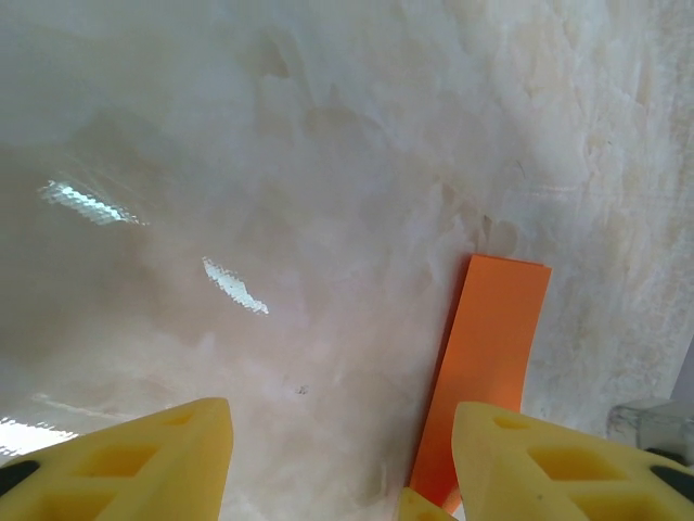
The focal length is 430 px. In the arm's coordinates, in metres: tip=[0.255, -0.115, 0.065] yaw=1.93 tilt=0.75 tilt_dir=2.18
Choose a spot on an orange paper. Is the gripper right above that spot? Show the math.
Orange paper: pixel (495, 322)
Going straight down, the gripper lands at: (225, 337)
Offset right in the picture ≈ 0.140 m
Offset up in the picture ≈ -0.031 m (measured parallel to the ground, though from here the point appears above the landing spot)
Picture right, in the arm's axes = (cos(yaw), sin(yaw)) = (cos(1.93), sin(1.93)) = (-0.352, 0.936)
Picture up, in the arm's axes = (-sin(yaw), cos(yaw)) = (-0.936, -0.352)
Move = offset right * picture right + offset up * picture up = 0.140 * (-0.352, 0.936) + (-0.031) * (-0.936, -0.352) = (-0.020, 0.142) m
Goal = tip + move = (0.255, -0.115) + (-0.020, 0.142) = (0.235, 0.027) m
Distance to move = sqrt((-0.020)^2 + 0.142^2) = 0.143 m
Lined up (within 0.02 m)? 0.143 >= 0.02, so no
